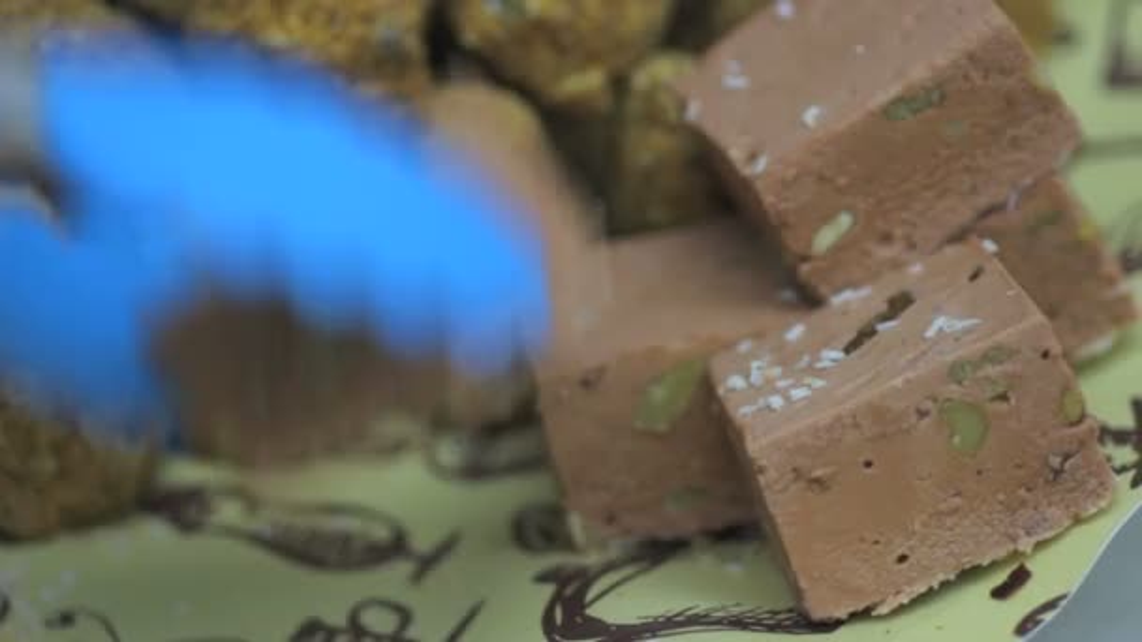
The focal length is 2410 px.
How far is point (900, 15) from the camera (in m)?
0.272
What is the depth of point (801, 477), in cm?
25.7
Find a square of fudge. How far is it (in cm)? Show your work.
Position in the image: (913, 436)
Edges: (759, 496), (1071, 372)
Size in pixels = √((1071 − 759)² + (496 − 372)²) = 336 px
Real size ≈ 3.6 cm
Depth = focal length × real size ÷ size in pixels = 2410 × 3.6 ÷ 336 = 25.8 cm
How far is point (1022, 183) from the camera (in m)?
0.273
